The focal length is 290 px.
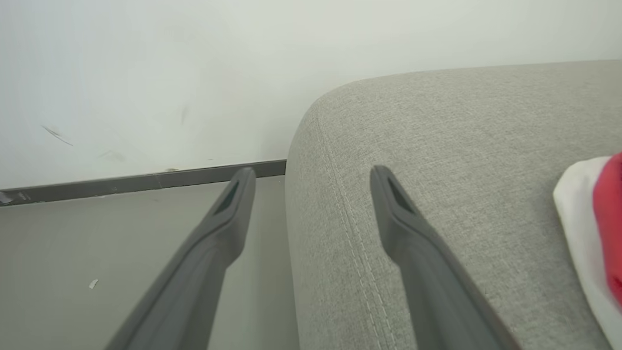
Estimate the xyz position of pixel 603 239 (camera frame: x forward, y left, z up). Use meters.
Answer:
(0.124, -0.125, -0.027)

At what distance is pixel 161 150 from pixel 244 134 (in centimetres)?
18.4

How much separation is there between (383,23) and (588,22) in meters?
0.43

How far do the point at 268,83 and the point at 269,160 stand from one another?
0.20 meters

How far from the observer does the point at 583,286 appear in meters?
0.13

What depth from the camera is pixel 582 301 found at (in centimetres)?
12.8

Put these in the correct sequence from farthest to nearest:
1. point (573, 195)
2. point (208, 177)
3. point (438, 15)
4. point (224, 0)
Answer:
point (208, 177)
point (438, 15)
point (224, 0)
point (573, 195)

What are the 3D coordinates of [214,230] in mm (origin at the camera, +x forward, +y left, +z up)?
(76, 25, -15)

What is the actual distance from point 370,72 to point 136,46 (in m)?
0.42

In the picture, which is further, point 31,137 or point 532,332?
point 31,137

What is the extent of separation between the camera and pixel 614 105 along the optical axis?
0.755ft

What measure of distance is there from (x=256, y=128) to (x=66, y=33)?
0.36 m

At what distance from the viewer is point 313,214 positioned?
0.790ft

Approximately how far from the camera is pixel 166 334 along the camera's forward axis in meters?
0.06

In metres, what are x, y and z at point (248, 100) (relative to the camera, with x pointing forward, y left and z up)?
(0.568, 0.123, 0.149)

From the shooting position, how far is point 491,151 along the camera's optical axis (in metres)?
0.20

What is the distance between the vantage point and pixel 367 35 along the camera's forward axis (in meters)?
0.52

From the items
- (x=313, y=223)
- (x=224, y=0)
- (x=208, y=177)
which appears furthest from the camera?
(x=208, y=177)

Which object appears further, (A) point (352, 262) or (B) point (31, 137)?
(B) point (31, 137)

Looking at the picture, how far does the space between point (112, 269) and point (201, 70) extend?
0.40 meters

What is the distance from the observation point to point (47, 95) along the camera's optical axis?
1.601 feet

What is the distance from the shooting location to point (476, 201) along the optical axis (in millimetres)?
172

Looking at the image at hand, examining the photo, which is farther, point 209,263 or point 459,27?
point 459,27
